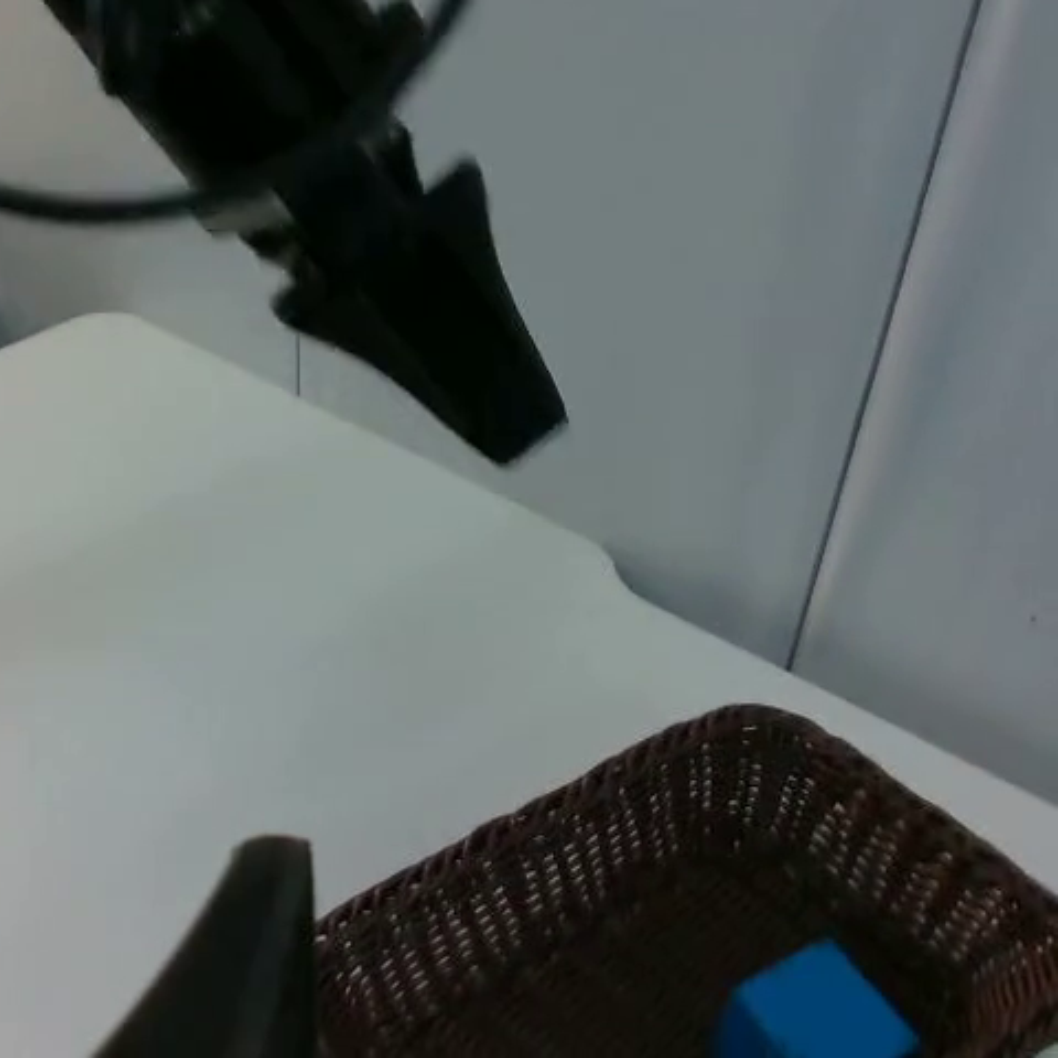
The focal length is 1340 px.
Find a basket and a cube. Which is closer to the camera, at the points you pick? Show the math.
Basket: at (530, 884), depth ≈ 57.9 cm
Cube: at (814, 1017), depth ≈ 50.2 cm
Compare the depths: 50.2 < 57.9
Closer: cube
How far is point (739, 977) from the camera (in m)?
0.58
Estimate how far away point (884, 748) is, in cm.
71.2
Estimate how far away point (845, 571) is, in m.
0.73
